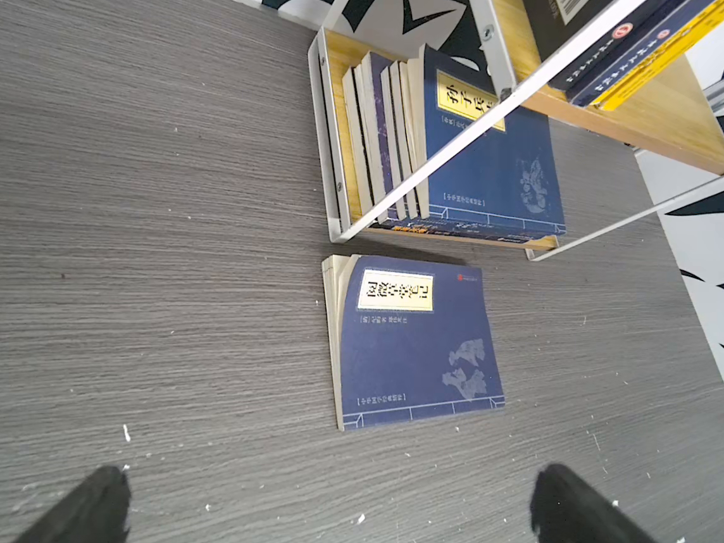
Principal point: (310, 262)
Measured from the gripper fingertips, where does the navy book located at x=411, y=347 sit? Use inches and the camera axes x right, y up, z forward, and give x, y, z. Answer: (2.9, -1.2, 11.0)
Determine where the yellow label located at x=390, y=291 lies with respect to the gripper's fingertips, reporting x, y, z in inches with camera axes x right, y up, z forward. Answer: (2.2, 0.7, 10.8)
